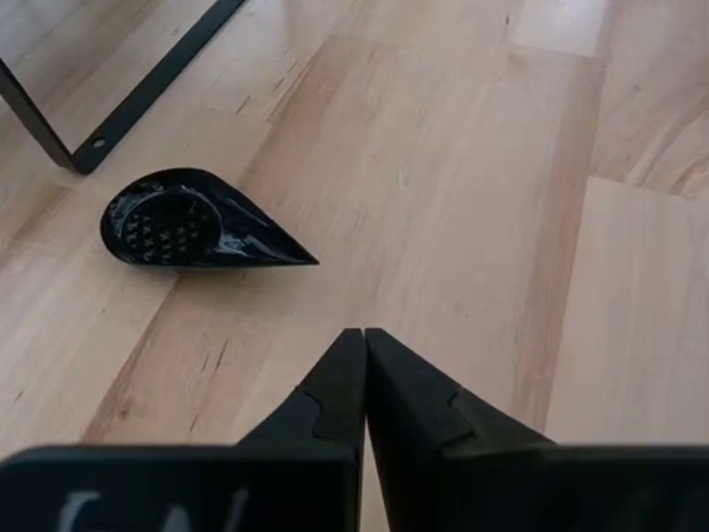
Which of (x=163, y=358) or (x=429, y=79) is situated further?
(x=429, y=79)

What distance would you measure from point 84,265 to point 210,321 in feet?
0.203

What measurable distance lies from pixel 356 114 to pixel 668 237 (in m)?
0.140

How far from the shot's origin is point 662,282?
0.181m

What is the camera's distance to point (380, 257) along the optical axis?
7.39 inches

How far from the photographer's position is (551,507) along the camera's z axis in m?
0.036

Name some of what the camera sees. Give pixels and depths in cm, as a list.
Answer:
- desk [556,222]: 19.5 cm
- teardrop plate [198,234]: 17.9 cm

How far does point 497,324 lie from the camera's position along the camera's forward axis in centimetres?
17.3

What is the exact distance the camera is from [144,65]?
0.254 meters

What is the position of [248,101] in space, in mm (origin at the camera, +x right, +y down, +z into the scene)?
(-53, -83, 237)

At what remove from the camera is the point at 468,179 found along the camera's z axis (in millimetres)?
208

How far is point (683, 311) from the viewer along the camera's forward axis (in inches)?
6.88

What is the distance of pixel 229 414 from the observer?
0.157 meters

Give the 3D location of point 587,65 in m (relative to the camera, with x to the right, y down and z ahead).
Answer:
(0.115, -0.099, 0.244)

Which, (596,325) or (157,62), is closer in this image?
(596,325)

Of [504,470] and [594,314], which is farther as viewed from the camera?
[594,314]

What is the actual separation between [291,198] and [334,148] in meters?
0.034

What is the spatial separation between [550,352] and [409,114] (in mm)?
125
